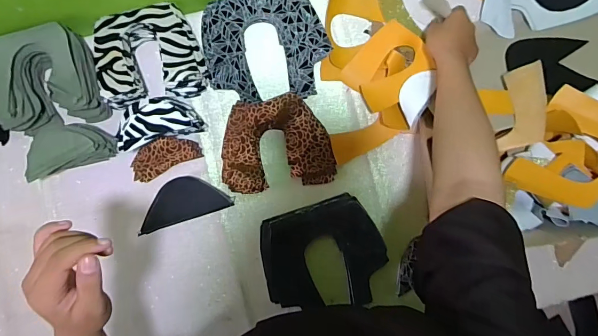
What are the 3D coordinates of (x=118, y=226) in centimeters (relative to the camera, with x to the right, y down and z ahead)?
(-29.6, 9.6, 61.8)

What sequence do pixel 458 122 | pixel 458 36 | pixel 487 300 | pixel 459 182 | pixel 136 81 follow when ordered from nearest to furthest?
pixel 487 300
pixel 459 182
pixel 458 122
pixel 458 36
pixel 136 81

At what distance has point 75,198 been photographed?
2.070ft

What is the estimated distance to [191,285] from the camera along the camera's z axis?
62.8 cm

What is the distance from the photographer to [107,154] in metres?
0.606

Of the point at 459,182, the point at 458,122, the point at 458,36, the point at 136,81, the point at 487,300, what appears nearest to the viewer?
the point at 487,300

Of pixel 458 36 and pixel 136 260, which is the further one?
pixel 136 260

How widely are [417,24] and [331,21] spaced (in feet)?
0.462

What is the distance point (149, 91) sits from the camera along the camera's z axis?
646mm

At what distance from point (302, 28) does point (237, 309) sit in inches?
18.54

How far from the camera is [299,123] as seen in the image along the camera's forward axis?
23.41 inches

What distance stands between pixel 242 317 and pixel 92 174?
0.347 meters

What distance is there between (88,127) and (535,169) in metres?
0.679

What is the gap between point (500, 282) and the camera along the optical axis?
1.043 feet

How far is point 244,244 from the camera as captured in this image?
626 millimetres

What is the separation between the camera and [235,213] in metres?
0.626

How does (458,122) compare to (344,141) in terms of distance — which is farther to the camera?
(344,141)

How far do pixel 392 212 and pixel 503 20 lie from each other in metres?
0.362

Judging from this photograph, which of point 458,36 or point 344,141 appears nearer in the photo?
point 458,36

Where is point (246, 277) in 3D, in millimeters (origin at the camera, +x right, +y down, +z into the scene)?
(-87, 182, 625)

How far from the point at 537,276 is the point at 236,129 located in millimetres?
561

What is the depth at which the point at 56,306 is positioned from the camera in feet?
1.011

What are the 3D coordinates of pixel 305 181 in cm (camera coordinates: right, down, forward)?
(1.0, 2.2, 61.5)
